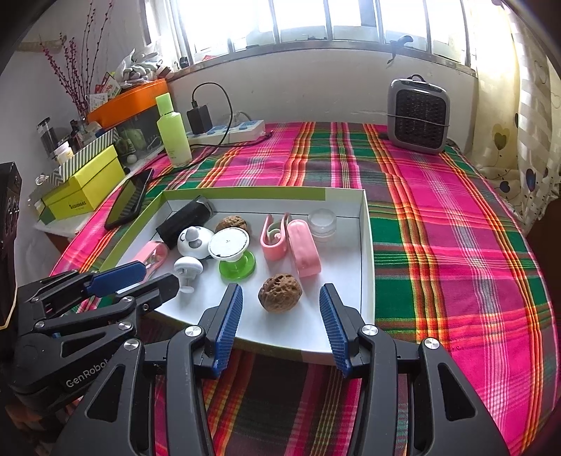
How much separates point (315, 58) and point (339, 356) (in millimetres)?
611

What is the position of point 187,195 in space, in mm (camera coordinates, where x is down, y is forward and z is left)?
(-48, 244, 111)

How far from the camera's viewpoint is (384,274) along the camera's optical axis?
0.161 m

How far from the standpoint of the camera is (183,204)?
0.253 metres

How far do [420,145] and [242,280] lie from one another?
0.365 meters

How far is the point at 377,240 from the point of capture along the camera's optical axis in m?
0.188

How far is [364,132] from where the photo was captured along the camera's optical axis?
15.64 inches

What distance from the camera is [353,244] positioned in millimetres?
186

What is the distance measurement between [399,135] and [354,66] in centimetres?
27.3

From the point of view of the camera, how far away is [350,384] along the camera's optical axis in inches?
4.25

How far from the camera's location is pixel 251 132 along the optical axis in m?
0.406

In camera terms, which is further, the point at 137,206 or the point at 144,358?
the point at 137,206

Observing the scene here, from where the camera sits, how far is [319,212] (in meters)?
0.195

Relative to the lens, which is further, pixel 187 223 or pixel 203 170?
pixel 203 170

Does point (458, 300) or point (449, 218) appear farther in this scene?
point (449, 218)

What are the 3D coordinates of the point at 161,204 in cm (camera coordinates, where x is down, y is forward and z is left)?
(-3.9, 24.5, 14.9)

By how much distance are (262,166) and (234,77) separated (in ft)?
1.308

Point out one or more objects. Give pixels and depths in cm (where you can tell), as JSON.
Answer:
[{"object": "small clear jar", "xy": [322, 221]}, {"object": "walnut", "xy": [279, 293], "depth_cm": 13.8}, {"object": "white mushroom-shaped knob", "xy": [188, 268], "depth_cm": 17.0}]
